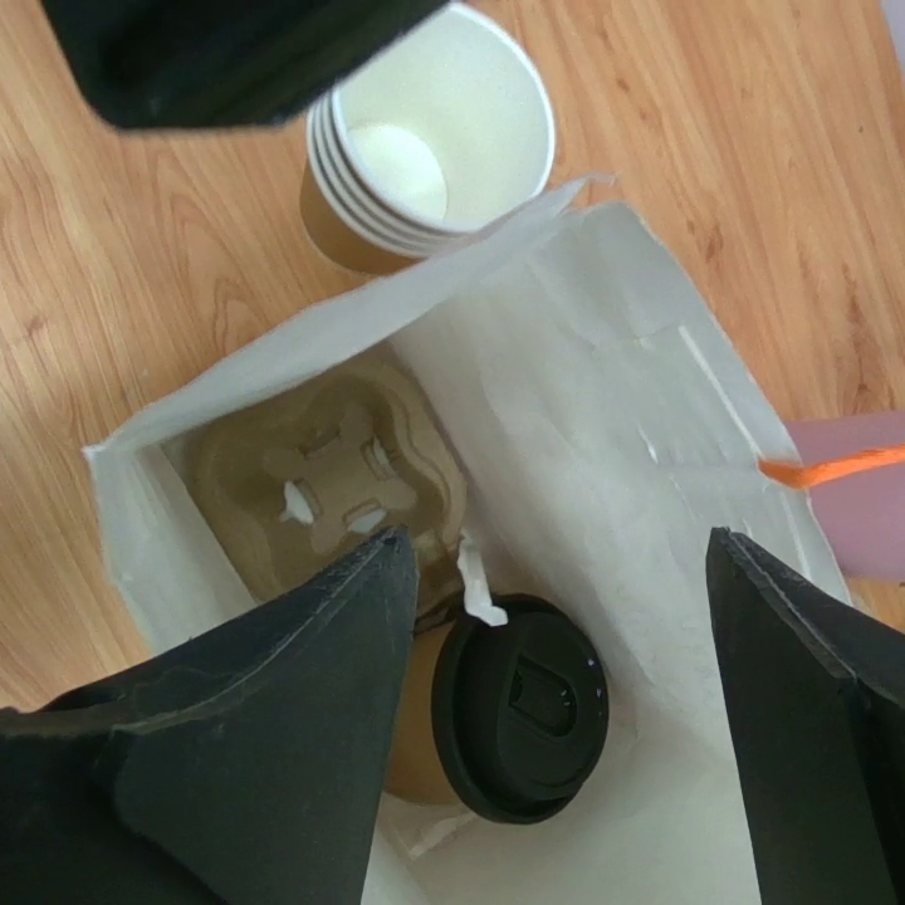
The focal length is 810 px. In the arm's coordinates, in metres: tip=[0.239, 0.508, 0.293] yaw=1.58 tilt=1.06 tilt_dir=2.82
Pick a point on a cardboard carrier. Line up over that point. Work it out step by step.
Cardboard carrier: at (319, 482)
Spot straight below the gripper: (283, 531)
Offset right in the picture ≈ 0.016 m
Offset up in the picture ≈ 0.023 m
Picture right, in the arm's axes = (cos(yaw), sin(yaw)) = (cos(1.58), sin(1.58)) = (-0.009, 1.000)
Picture up, in the arm's axes = (-sin(yaw), cos(yaw)) = (-1.000, -0.009)
Move = offset right · picture right + offset up · picture up = 0.016 · (-0.009, 1.000) + 0.023 · (-1.000, -0.009) = (-0.023, 0.016) m
Goal = tip + move = (0.239, 0.508) + (-0.023, 0.016) = (0.216, 0.524) m
Distance to move = √((-0.023)² + 0.016²) = 0.028 m
Lined up before the move (within 0.02 m)? 0.028 ≥ 0.02, so no
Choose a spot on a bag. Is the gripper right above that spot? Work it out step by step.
Bag: at (602, 415)
Spot straight below the gripper: (283, 531)
Offset right in the picture ≈ 0.057 m
Offset up in the picture ≈ 0.036 m
Picture right, in the arm's axes = (cos(yaw), sin(yaw)) = (cos(1.58), sin(1.58)) = (-0.009, 1.000)
Picture up, in the arm's axes = (-sin(yaw), cos(yaw)) = (-1.000, -0.009)
Move = offset right · picture right + offset up · picture up = 0.057 · (-0.009, 1.000) + 0.036 · (-1.000, -0.009) = (-0.037, 0.057) m
Goal = tip + move = (0.239, 0.508) + (-0.037, 0.057) = (0.202, 0.565) m
Distance to move = √((-0.037)² + 0.057²) = 0.068 m
Lined up (within 0.02 m)? 0.068 ≥ 0.02, so no
